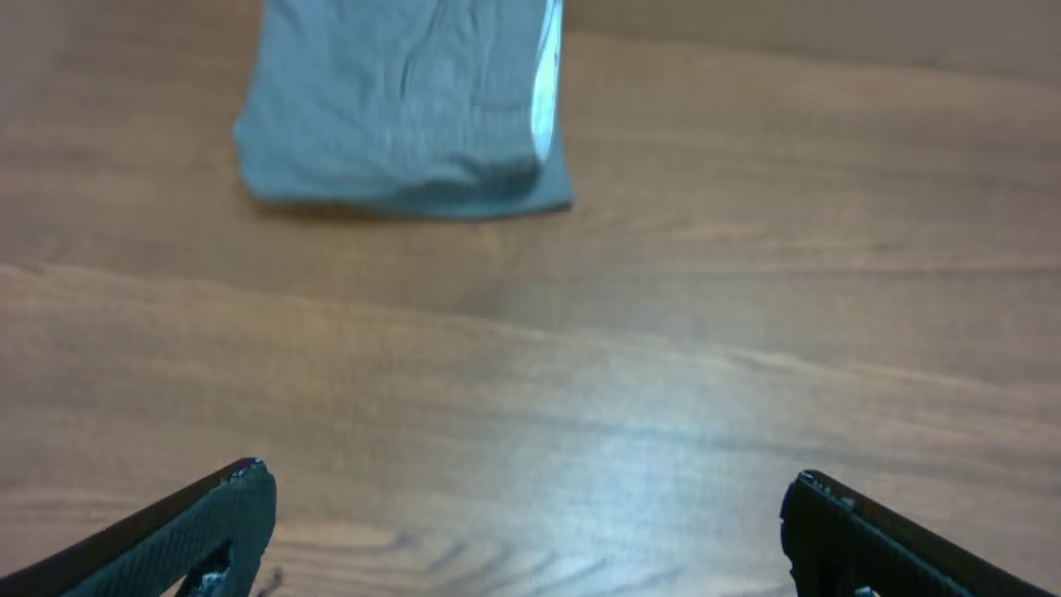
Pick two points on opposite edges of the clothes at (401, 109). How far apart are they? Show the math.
Physical span: about 25.3 cm
Edges: (242, 109), (556, 109)
Span in the image = 556 - 242 = 314 px
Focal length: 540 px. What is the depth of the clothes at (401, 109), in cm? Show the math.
Depth = focal length * physical span / span in the image = 540 * 25.3 / 314 = 43.5 cm
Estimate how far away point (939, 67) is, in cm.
59.0
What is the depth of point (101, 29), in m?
0.570
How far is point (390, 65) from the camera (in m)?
0.443
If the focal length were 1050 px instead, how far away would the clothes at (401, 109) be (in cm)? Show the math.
Depth = focal length * physical span / span in the image = 1050 * 25.3 / 314 = 84.6 cm
